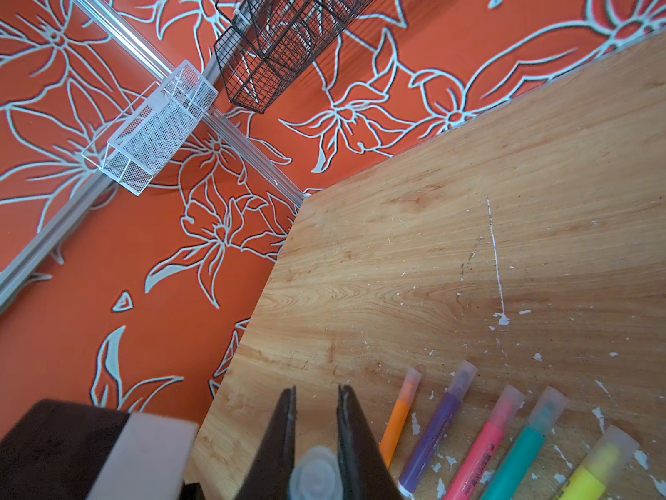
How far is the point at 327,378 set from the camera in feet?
1.408

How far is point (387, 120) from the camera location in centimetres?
61.2

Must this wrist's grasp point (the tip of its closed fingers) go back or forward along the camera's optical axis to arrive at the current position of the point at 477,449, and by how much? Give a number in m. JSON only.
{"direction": "forward", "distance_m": 0.160}

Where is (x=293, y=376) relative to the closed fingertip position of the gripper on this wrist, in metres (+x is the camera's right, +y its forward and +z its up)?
(-0.062, 0.386, -0.154)

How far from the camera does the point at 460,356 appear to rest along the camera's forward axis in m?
0.318

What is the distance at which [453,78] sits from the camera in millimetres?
508

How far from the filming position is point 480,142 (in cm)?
47.4

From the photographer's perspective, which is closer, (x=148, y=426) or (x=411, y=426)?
(x=148, y=426)

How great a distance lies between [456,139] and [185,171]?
24.52 inches

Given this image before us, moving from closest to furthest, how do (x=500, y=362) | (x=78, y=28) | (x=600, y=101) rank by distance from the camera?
(x=500, y=362) → (x=600, y=101) → (x=78, y=28)

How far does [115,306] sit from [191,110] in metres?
0.418

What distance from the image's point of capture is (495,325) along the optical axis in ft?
1.021

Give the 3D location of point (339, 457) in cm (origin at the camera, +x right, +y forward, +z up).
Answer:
(0.1, 6.9, -4.7)

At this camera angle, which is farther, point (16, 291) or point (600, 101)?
point (16, 291)

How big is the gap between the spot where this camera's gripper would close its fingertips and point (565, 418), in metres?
0.252

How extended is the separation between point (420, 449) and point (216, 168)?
28.68 inches

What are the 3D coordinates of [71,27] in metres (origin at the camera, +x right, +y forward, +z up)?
(-0.564, 0.557, 0.449)

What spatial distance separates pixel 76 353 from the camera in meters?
0.503

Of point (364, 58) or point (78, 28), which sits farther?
point (78, 28)

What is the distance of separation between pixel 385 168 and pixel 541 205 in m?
0.346

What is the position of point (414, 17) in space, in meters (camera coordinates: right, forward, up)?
(0.131, 0.454, 0.354)

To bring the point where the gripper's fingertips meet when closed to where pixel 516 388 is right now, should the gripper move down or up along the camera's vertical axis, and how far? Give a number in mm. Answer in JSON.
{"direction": "down", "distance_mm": 71}

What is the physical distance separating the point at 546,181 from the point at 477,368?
233 mm

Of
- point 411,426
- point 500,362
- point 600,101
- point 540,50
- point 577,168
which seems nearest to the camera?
point 500,362

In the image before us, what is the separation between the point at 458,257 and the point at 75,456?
39.5cm

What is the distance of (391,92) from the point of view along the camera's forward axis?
56.1cm

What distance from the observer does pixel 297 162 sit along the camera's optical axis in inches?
31.52
